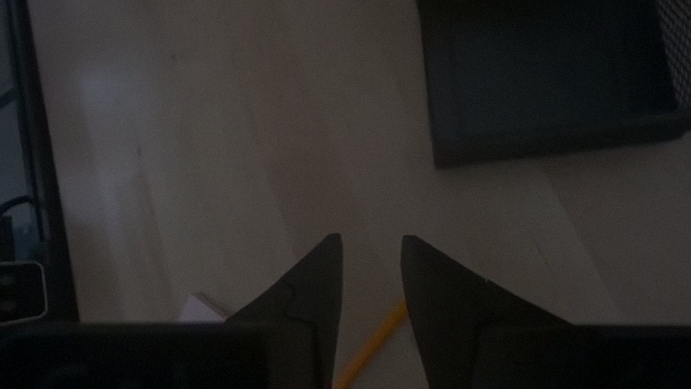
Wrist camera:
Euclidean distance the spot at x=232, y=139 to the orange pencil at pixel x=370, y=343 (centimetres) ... 15.7
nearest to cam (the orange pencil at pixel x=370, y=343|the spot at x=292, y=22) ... orange pencil at pixel x=370, y=343
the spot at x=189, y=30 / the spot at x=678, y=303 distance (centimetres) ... 33.4
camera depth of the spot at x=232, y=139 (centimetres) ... 23.8
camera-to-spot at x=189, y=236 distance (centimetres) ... 24.1
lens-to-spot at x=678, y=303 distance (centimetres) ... 14.7
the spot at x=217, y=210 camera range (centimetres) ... 23.5
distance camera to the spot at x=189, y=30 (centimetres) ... 26.5
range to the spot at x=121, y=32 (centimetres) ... 29.2
